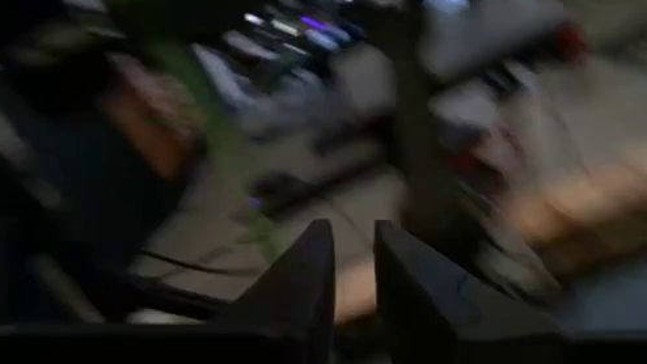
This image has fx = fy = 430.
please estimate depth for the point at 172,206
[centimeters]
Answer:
389.7
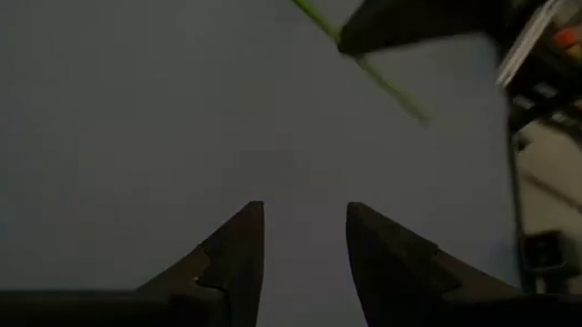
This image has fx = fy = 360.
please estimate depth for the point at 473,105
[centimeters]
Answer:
54.7
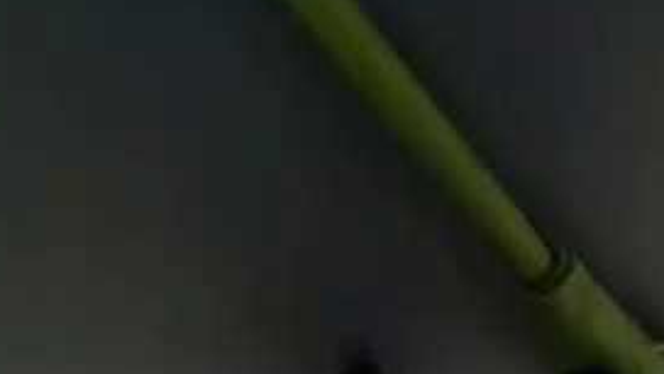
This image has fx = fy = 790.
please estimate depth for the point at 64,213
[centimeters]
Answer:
8.1
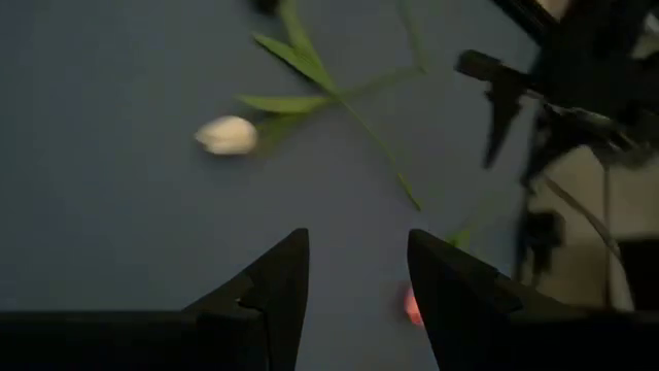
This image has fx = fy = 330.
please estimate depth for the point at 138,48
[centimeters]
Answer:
30.9
